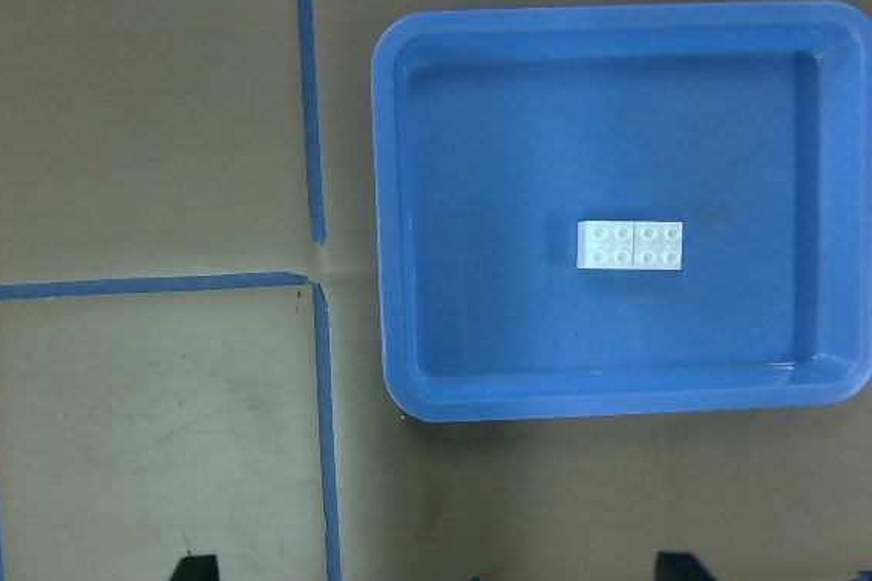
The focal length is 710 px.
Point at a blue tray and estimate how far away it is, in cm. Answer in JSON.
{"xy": [716, 118], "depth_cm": 48.9}
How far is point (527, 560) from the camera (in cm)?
51.4
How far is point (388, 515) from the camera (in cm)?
50.9
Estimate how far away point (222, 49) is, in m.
0.481
